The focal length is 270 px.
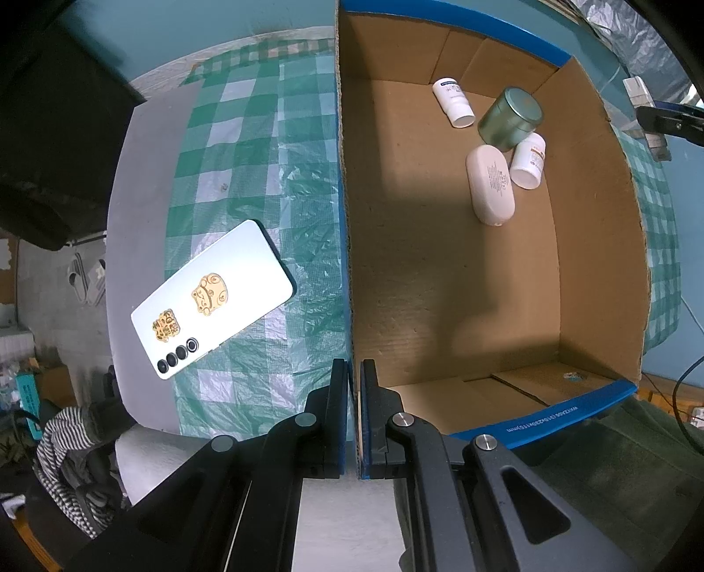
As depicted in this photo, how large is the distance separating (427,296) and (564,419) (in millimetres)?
143

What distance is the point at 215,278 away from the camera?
0.674ft

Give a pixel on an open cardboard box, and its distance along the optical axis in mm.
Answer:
(440, 286), 215 mm

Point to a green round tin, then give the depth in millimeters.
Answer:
(511,117), 162 millimeters

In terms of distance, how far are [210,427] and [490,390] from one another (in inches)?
9.90

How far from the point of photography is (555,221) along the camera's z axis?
215 millimetres

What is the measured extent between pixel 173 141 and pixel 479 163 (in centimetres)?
30.0

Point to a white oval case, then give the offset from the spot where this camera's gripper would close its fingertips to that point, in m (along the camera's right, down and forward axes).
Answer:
[491,185], offset (0.116, -0.125, 0.057)

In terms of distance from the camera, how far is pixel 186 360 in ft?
0.67

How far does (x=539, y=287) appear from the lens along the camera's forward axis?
0.22 m

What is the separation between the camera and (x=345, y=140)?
0.689 feet

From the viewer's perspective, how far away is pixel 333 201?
21.2 centimetres

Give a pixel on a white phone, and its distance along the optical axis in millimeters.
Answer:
[211, 299], 205 millimeters

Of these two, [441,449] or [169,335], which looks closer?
[441,449]

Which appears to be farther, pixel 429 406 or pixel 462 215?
pixel 462 215

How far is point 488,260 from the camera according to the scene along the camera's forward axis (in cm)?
21.6

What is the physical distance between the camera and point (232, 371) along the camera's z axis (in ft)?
0.69

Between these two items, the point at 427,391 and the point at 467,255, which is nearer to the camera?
the point at 427,391

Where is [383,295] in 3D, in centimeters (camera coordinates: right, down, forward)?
(2.6, 0.1, 21.3)

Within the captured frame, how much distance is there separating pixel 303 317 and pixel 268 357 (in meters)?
0.05

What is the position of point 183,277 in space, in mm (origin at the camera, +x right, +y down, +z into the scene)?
(-146, -16, 204)

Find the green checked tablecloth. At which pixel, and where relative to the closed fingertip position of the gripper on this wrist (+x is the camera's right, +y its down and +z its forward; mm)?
[264,176], offset (-74, -138, 80)
